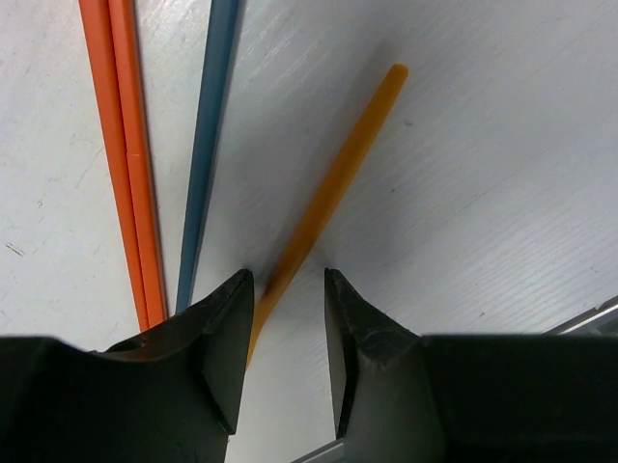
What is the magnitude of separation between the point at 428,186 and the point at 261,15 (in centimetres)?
7.3

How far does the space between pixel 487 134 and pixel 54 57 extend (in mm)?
126

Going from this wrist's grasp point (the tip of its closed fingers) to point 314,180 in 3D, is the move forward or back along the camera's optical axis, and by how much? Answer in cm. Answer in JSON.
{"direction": "back", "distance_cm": 2.5}

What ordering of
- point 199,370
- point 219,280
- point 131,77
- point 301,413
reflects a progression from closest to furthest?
point 199,370 → point 131,77 → point 219,280 → point 301,413

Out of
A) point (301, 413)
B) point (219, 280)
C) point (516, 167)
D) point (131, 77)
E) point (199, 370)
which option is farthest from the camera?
point (301, 413)

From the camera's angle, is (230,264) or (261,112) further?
(230,264)

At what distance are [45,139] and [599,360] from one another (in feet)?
0.445

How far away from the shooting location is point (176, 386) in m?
0.066

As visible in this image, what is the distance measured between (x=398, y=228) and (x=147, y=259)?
0.092m

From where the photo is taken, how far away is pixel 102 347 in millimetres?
171

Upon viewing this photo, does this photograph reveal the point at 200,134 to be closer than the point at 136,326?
Yes

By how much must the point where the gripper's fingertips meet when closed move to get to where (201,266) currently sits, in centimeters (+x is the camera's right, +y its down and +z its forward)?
(-3.3, -0.5, -0.5)

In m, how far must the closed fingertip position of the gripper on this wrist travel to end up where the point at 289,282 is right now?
0.002

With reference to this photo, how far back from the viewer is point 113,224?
131 mm

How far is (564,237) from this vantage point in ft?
0.474

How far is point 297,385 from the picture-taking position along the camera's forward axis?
197 mm

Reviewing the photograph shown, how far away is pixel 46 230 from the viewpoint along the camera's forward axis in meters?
0.132

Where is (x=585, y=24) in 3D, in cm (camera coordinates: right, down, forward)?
(7.5, -5.6, 10.0)

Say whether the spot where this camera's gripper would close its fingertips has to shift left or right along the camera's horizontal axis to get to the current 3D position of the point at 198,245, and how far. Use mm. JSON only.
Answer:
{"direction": "left", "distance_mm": 32}

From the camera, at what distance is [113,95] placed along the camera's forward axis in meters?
0.104

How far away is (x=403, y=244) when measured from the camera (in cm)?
14.3

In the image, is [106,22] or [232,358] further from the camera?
[232,358]

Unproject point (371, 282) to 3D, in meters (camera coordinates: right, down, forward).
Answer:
(0.028, 0.019, 0.154)

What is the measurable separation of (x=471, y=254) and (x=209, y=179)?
102 mm

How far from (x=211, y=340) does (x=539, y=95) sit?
0.375 ft

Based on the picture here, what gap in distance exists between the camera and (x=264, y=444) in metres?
0.235

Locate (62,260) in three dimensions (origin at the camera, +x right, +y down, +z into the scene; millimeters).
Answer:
(-89, 10, 140)
